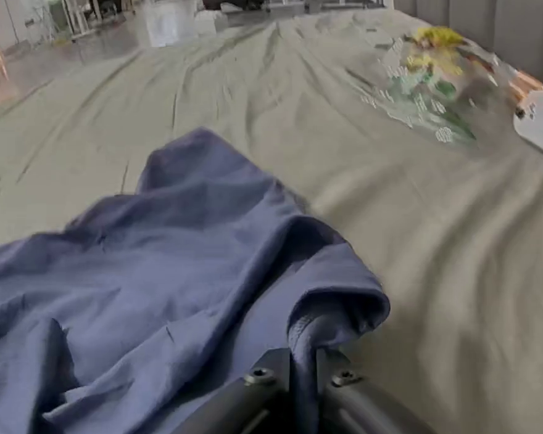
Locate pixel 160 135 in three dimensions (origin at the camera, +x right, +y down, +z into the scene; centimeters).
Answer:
(-15.0, -10.7, 44.9)

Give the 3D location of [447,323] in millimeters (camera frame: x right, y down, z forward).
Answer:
(116, 73, 207)

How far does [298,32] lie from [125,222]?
0.64m

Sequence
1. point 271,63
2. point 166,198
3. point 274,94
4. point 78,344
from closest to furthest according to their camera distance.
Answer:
point 78,344
point 166,198
point 274,94
point 271,63

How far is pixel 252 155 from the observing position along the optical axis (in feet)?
1.26

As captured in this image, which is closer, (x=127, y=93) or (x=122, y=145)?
(x=122, y=145)

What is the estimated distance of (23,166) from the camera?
463 mm

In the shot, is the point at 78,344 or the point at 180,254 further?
the point at 180,254

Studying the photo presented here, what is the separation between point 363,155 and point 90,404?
0.33m

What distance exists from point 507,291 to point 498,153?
185 mm

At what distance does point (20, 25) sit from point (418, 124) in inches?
289.15

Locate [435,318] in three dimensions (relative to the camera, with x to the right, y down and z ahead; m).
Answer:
(0.109, 0.069, 0.212)

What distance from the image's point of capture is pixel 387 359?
0.20 meters

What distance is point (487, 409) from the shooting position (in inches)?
6.35

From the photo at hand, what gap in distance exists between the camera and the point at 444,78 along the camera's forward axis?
0.43m

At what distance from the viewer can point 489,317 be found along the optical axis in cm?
20.3

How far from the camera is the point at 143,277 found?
0.26 metres

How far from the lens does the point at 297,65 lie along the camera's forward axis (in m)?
0.57

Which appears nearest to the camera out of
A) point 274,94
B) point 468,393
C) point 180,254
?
point 468,393

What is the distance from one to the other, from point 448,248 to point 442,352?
0.09m

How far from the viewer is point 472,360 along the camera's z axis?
18.6 cm

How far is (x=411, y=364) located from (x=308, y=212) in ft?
0.51

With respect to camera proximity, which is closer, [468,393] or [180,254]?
[468,393]
